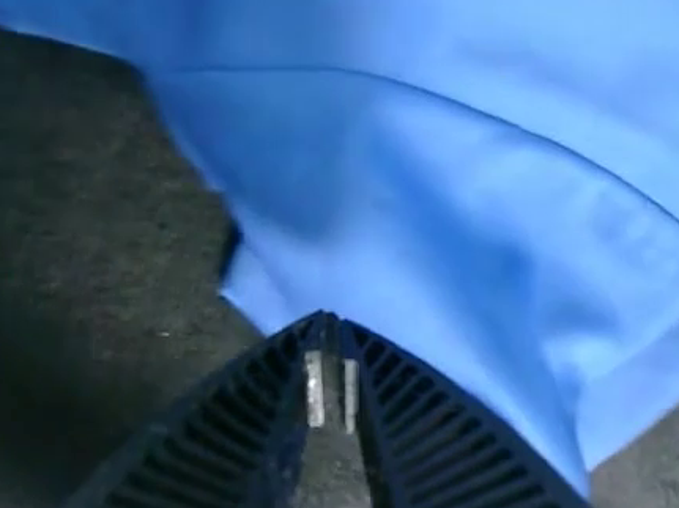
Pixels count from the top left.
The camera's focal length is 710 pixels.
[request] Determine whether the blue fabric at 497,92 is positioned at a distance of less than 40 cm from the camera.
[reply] yes
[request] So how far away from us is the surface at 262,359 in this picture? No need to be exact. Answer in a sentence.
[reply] In this image, the depth of the surface at 262,359 is roughly 12 cm.
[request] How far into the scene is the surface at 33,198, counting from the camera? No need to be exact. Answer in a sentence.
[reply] The estimated depth of the surface at 33,198 from the camera is 18 cm.
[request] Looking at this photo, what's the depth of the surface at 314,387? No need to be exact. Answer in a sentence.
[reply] Relative to the camera, the surface at 314,387 sits at a depth of 12 cm.
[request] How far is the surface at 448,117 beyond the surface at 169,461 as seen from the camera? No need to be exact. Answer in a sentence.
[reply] The depth offset of the surface at 448,117 relative to the surface at 169,461 is 8 cm.
